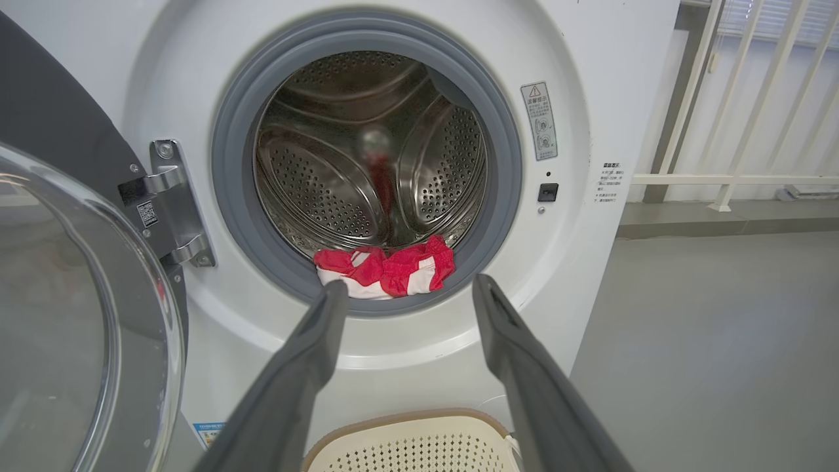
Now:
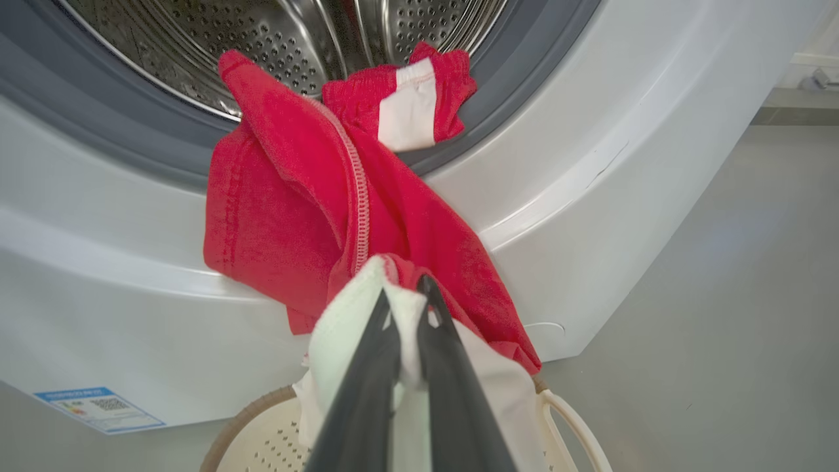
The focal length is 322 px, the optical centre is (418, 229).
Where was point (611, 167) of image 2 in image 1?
[531, 296]
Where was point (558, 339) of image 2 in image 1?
hidden
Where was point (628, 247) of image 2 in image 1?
[558, 342]
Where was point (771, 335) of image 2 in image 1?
[718, 420]
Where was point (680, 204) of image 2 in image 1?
[583, 316]
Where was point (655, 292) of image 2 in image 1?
[620, 382]
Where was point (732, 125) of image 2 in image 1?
[596, 274]
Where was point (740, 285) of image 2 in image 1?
[694, 378]
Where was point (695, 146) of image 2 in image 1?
[577, 285]
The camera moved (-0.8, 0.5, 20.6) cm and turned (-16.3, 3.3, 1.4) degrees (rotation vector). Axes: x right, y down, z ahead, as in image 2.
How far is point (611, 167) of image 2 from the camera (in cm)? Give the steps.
Same point in image 1: (531, 296)
Lens distortion: small
Without the rotation = (531, 296) rotated by (16.3, -3.3, -1.4) degrees = (509, 201)
Shift in x = 509 - 611 = -102 px
Pixels from centre = 509 - 418 = 91 px
Depth = (focal length * move right - pixels from centre * move ahead) / shift = (322 * (-0.8) - 91 * 20.6) / (-102) = (-257.6 - 1874.6) / (-102) = -2132.2 / (-102) = 20.9 cm
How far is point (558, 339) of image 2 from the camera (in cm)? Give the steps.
Same point in image 1: hidden, so can't triangulate
Estimated depth ≈ 35.6 cm
